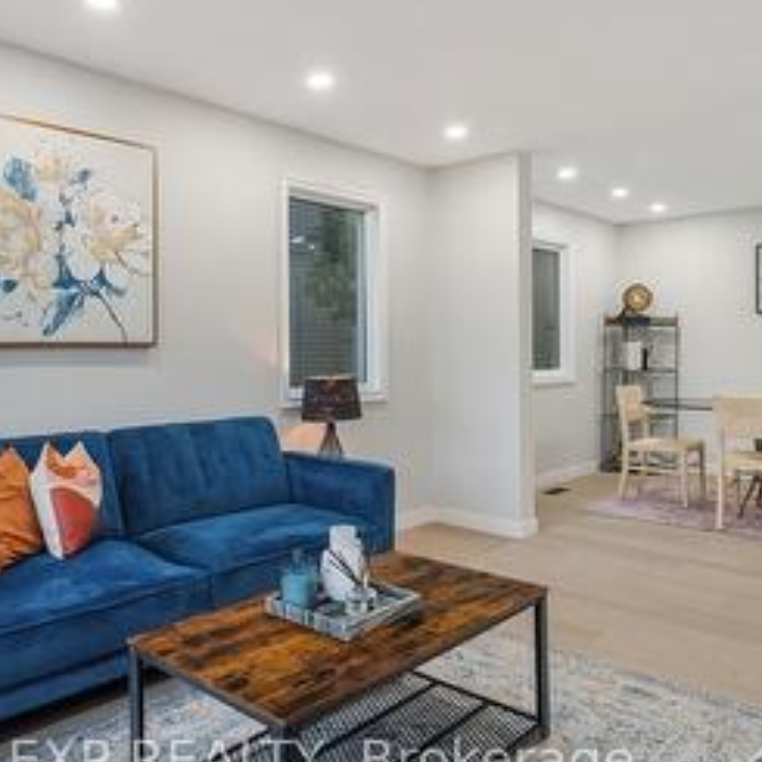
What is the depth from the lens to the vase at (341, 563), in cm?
218.8
